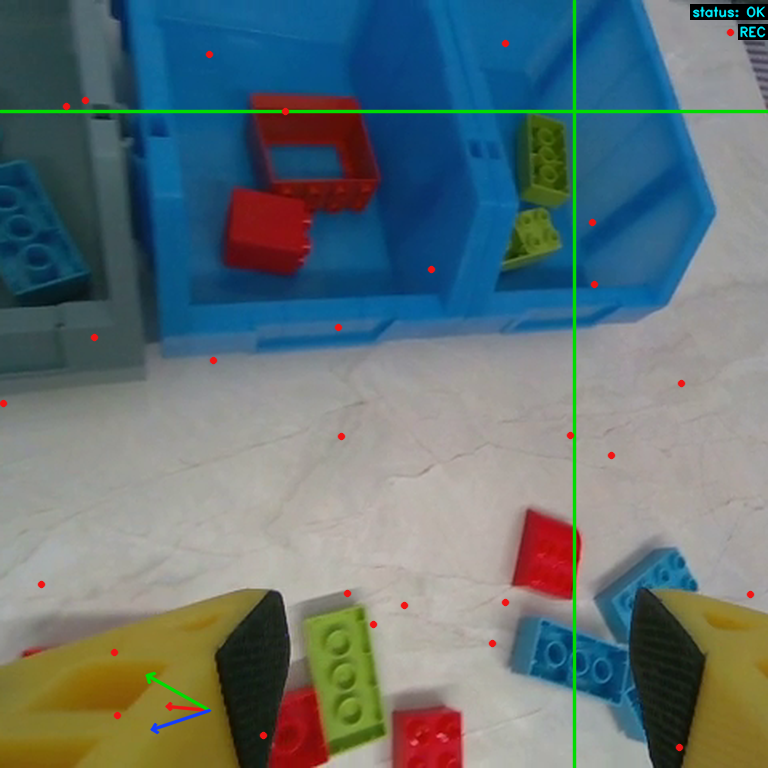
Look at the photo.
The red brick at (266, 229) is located 28.0 cm from the end effector's fingertips.
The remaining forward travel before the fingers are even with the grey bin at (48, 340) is 16.6 cm.
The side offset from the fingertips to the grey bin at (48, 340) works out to 16.4 cm to the left.
